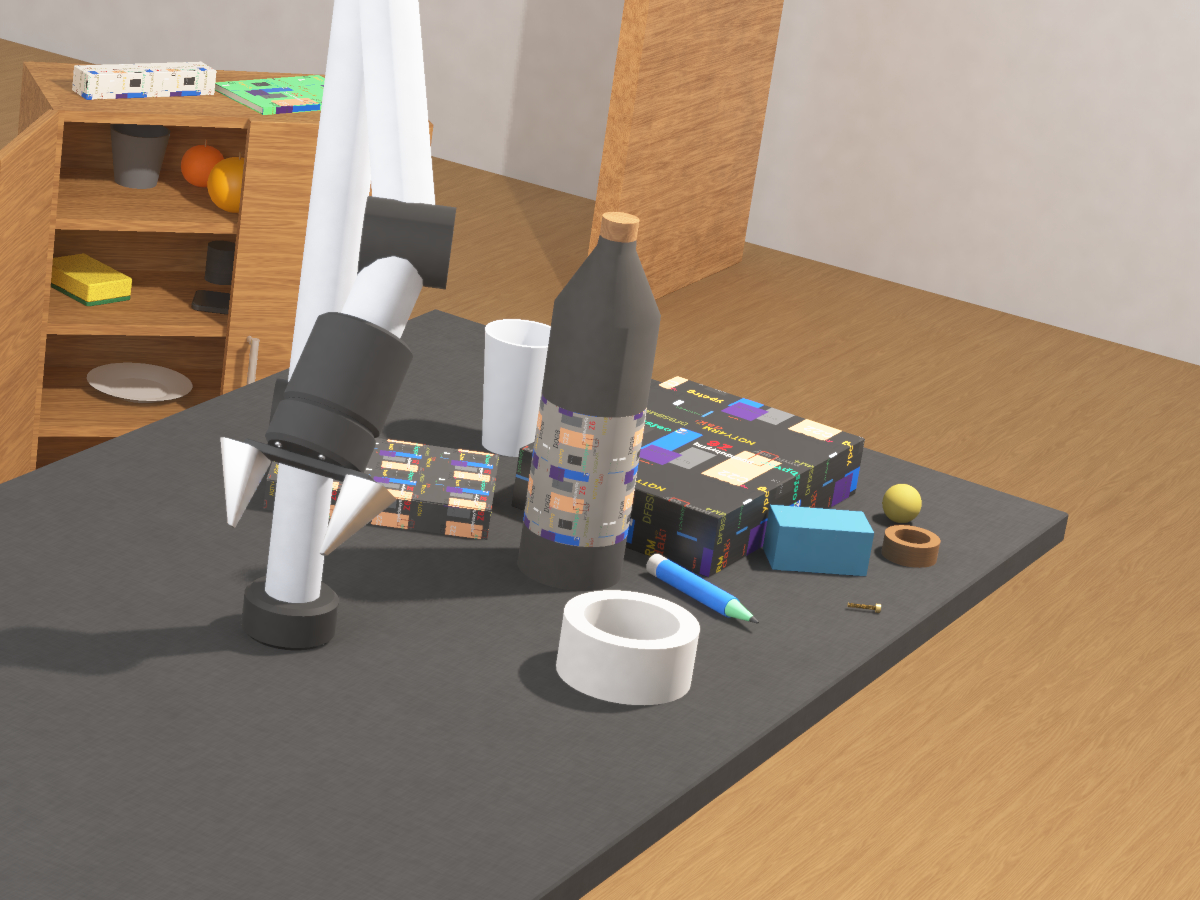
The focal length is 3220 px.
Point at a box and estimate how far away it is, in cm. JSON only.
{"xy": [722, 474], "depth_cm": 280.5}
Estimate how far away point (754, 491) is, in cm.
277.8
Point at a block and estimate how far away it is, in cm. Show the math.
Location: (818, 540)
Edge pixels: (765, 536), (871, 544)
Size in pixels = sqrt((871 - 765)**2 + (544 - 536)**2) = 106 px
Real size ~ 9.2 cm
Depth = focal length * real size / size in pixels = 3220 * 9.2 / 106 = 279.5 cm
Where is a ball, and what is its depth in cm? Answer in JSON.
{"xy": [901, 503], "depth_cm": 288.9}
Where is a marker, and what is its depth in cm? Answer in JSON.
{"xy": [697, 588], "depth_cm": 267.2}
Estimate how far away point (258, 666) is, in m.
2.449
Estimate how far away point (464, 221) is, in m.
6.506
